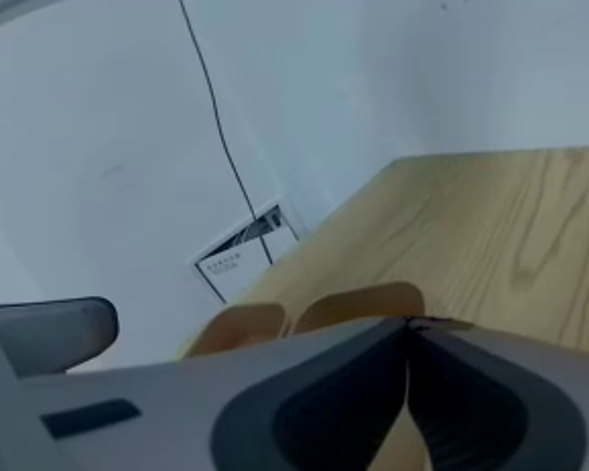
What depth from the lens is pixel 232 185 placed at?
894 millimetres

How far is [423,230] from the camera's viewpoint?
13.97 inches

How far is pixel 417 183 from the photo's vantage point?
45.5 cm

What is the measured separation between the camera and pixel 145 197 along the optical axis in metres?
0.799

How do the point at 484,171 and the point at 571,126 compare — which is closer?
the point at 571,126

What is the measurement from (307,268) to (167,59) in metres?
0.682

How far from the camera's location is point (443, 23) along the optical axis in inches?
12.88

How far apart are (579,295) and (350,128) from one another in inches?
22.21

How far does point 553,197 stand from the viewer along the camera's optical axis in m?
0.254

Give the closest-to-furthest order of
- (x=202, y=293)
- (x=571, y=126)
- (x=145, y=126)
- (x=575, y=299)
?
(x=575, y=299) < (x=571, y=126) < (x=145, y=126) < (x=202, y=293)

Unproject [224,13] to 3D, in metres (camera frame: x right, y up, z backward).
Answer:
(-0.241, 0.603, -0.759)

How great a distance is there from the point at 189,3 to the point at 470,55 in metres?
0.769

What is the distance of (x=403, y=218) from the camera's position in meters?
0.400

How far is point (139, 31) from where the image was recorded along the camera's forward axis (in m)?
0.693

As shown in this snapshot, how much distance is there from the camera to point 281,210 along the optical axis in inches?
38.13

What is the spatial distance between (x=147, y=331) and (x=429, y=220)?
2.649 ft

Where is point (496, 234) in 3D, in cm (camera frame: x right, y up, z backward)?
(20.5, -0.7, -27.3)

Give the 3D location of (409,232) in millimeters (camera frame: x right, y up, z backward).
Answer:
(141, 1, -368)

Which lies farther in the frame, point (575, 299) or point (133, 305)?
point (133, 305)

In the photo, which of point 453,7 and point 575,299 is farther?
point 453,7

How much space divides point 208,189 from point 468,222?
0.708 meters

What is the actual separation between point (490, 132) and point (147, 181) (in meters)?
0.787

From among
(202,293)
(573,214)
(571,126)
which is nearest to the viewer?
(573,214)
